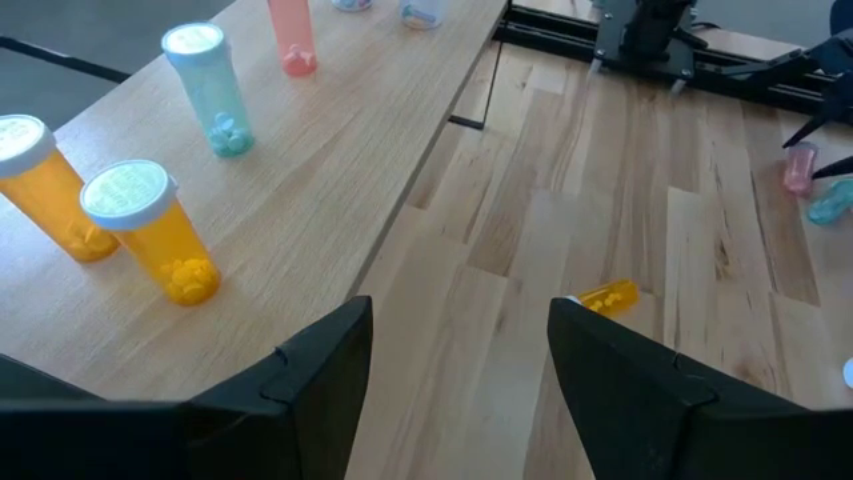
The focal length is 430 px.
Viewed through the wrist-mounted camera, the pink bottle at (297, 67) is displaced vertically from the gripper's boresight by three inches up.
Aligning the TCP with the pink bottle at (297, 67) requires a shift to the left.
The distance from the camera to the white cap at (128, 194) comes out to six inches.
